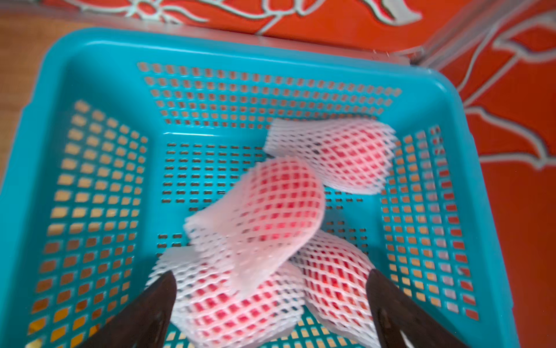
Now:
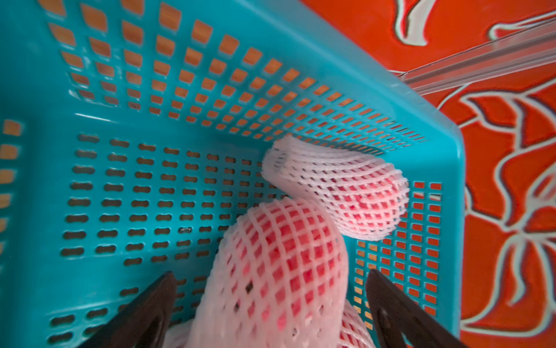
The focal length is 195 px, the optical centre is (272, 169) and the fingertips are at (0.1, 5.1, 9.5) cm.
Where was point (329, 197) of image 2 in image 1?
[310, 152]
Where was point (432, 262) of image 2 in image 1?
[450, 205]
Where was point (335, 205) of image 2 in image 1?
[318, 159]
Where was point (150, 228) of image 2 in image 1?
[202, 190]
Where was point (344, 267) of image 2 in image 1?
[318, 197]
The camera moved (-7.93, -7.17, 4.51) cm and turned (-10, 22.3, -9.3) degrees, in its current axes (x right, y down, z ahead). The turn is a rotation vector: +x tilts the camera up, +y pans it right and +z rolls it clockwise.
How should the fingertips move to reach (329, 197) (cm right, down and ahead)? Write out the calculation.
In image 1: (310, 152)
Lens distortion: small
Corrected for the turn = (310, 152) rotated by (10, -22.3, 9.3) degrees = (238, 117)
Parallax in x = 238 - 329 = -91 px
Pixels from centre = 238 - 272 = -34 px
Depth = (focal length * move right - pixels from centre * move ahead) / parallax = (195 * (-7.93) - (-34) * 4.51) / (-91) = (-1546.35 - (-153.34)) / (-91) = -1393.01 / (-91) = 15.3 cm
Right of the camera: about 4.6 cm
Down from the camera: about 2.0 cm
From the fingertips = (right, down, depth) - fingertips = (4.6, 2.0, 15.3) - (0.1, 5.1, 9.5) = (4.5, -3.1, 5.8) cm
Between the fingers? no
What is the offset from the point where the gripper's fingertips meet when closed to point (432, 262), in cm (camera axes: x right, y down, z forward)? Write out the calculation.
In image 1: (450, 205)
Lens distortion: small
Corrected for the turn = (450, 205) rotated by (10, -22.3, 9.3) degrees = (338, 183)
Parallax in x = 338 - 432 = -94 px
Pixels from centre = 338 - 272 = 66 px
Depth = (focal length * move right - pixels from centre * move ahead) / parallax = (195 * (-7.93) - 66 * 4.51) / (-94) = (-1546.35 - 297.66) / (-94) = -1844.01 / (-94) = 19.6 cm
Right of the camera: about 16.2 cm
Down from the camera: about 8.8 cm
From the fingertips = (right, down, depth) - fingertips = (16.2, 8.8, 19.6) - (0.1, 5.1, 9.5) = (16.1, 3.7, 10.1) cm
Between the fingers? no
